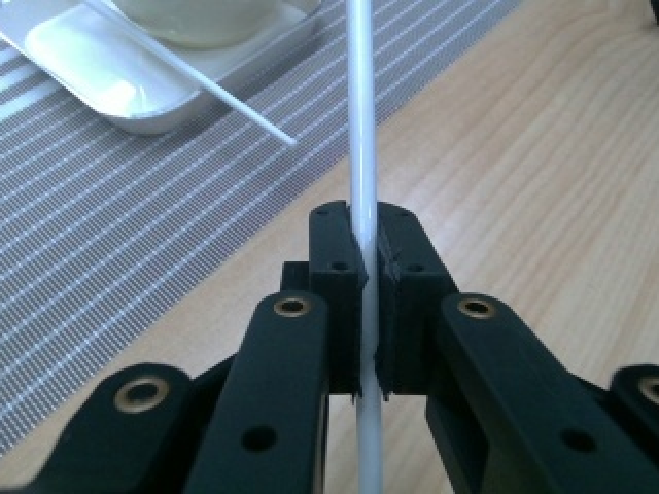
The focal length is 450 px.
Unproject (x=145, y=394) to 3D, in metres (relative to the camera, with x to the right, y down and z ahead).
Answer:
(-0.026, 0.020, 0.062)

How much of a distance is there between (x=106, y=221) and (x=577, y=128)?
0.235 m

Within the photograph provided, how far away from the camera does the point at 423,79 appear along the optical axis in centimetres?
24.8

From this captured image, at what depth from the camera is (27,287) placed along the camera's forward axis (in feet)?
0.596

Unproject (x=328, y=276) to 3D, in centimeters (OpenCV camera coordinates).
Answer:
(0.0, 0.5, 8.1)

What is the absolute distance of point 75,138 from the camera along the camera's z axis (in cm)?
22.5

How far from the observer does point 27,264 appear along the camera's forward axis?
0.614 feet

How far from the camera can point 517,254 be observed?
0.622 feet

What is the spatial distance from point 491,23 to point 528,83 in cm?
5.7

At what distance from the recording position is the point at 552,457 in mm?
48

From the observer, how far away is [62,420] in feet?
0.509

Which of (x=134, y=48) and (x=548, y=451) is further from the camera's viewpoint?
(x=134, y=48)

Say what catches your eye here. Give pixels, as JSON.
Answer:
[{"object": "chopstick", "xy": [361, 132]}]

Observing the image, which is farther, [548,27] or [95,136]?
[548,27]

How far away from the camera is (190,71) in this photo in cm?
21.5

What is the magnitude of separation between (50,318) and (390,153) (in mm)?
164

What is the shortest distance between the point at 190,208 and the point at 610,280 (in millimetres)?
182

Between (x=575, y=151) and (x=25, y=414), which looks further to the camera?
(x=575, y=151)
